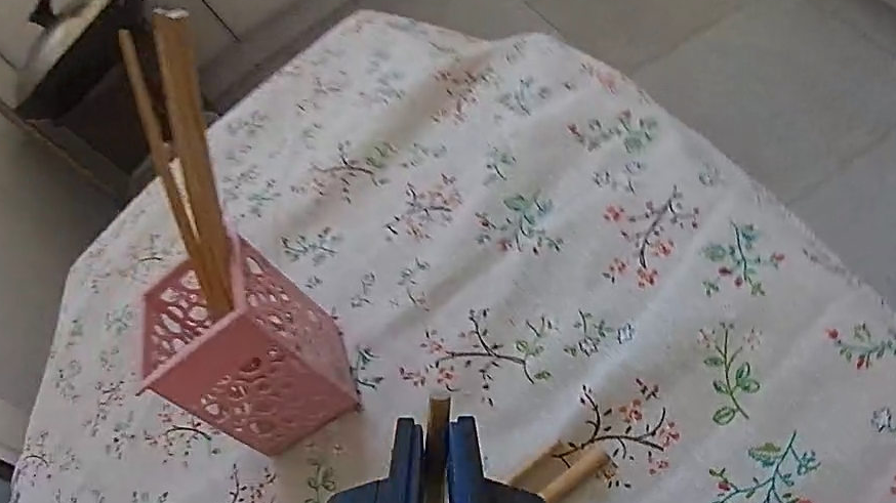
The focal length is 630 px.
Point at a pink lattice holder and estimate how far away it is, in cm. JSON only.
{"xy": [261, 373], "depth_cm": 30.5}
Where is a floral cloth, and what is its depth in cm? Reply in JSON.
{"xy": [512, 234], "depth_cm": 35.5}
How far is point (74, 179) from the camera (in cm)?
109.5
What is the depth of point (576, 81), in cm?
40.1
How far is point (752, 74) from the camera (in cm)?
65.9
